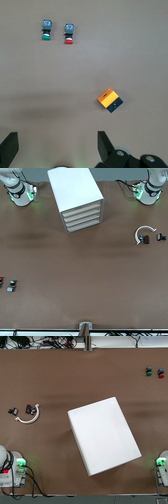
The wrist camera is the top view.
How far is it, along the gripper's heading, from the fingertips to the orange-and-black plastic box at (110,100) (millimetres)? Approx. 395 millimetres.
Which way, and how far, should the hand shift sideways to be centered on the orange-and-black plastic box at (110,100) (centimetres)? Right 19.6 centimetres.
